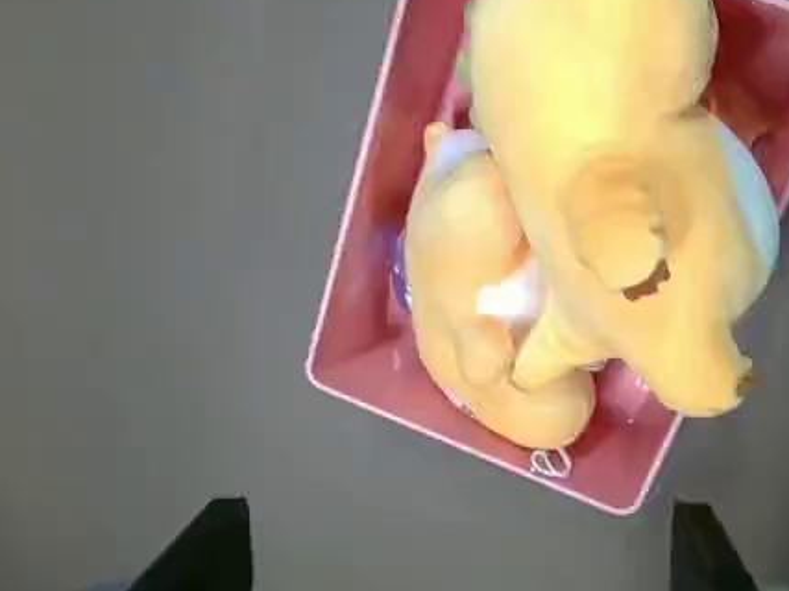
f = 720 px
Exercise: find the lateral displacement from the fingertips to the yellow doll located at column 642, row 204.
right 6.3 cm
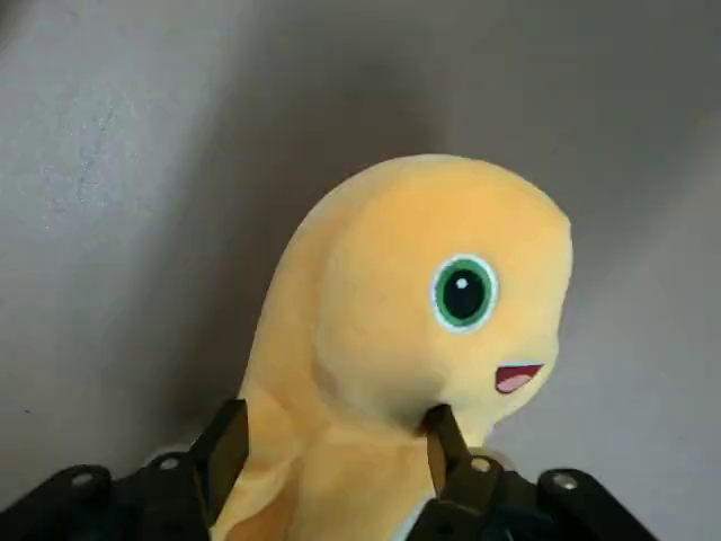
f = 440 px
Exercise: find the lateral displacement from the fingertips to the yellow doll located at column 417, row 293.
right 2.5 cm
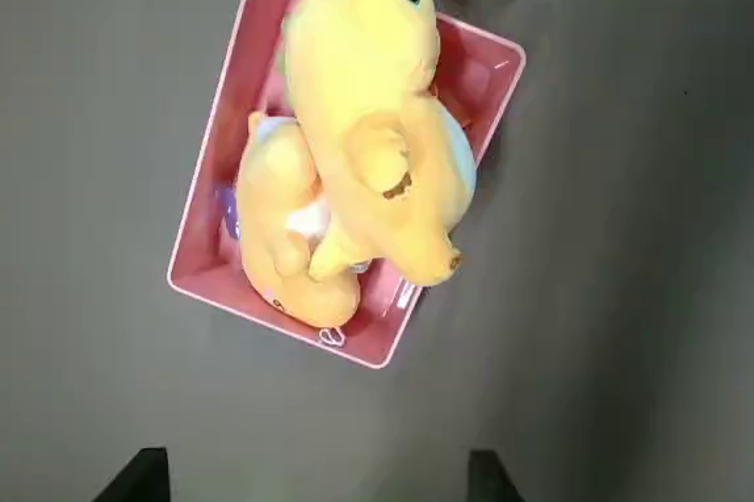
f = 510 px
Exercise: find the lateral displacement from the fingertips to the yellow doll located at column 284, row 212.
left 5.4 cm
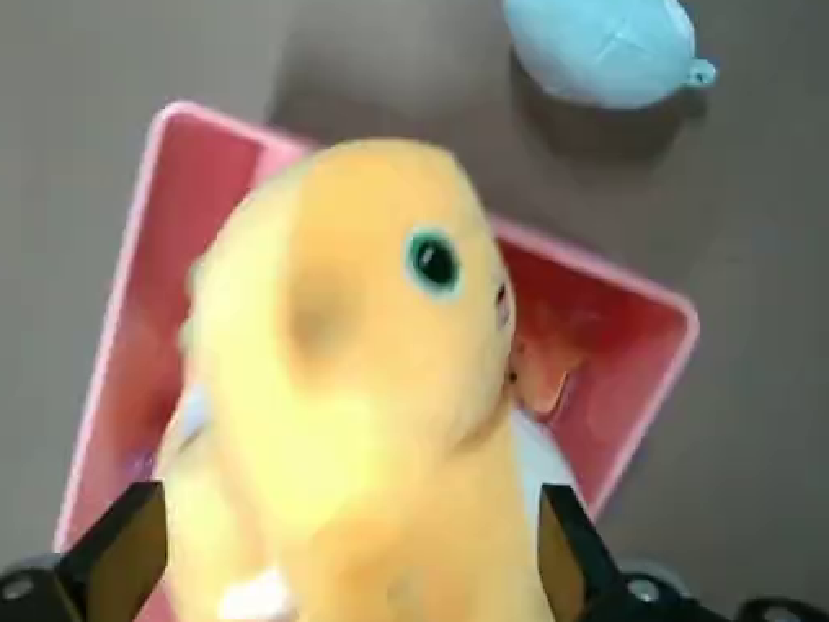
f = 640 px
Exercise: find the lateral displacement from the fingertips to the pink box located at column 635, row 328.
right 12.4 cm
